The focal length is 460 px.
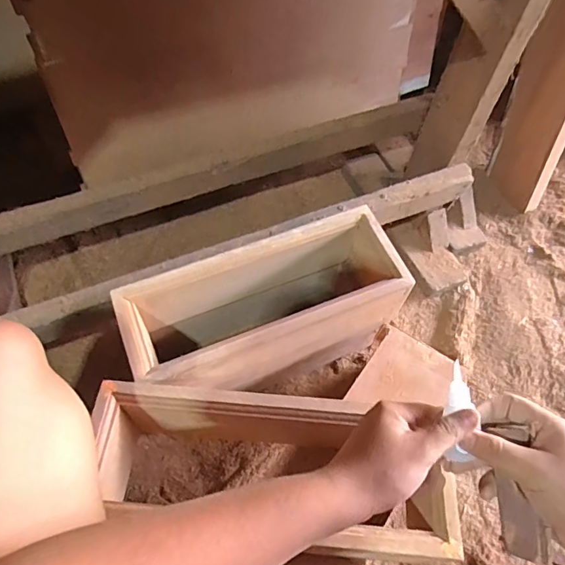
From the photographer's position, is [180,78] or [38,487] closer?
[38,487]

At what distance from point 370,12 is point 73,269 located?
2.409ft

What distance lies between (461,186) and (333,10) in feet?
1.251

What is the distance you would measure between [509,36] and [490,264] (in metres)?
0.469

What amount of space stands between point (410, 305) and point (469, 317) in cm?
11.0

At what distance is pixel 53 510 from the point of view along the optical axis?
34.9cm

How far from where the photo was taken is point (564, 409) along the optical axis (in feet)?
2.639

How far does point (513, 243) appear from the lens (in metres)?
0.960

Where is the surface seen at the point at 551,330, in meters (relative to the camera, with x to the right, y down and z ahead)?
(0.508, 0.090, 0.866)

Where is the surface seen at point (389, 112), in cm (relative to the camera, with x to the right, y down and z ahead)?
(19.6, -31.1, 84.0)

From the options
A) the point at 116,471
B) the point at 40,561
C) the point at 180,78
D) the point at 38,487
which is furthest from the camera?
the point at 180,78

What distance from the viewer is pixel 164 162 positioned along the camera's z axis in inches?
32.84

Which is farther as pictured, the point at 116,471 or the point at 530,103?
the point at 530,103

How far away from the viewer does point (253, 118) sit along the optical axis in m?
0.853

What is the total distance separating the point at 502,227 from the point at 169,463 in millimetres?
806

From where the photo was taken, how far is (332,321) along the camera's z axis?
622 millimetres

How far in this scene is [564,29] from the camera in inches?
29.30

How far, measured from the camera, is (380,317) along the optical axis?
2.329ft

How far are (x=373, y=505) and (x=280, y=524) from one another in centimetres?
7.3

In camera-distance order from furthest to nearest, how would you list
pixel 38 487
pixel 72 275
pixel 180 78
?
pixel 72 275, pixel 180 78, pixel 38 487

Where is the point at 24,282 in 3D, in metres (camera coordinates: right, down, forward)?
(-0.484, 0.000, 0.853)

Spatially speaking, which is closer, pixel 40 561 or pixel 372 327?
pixel 40 561

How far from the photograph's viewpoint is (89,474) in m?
0.390
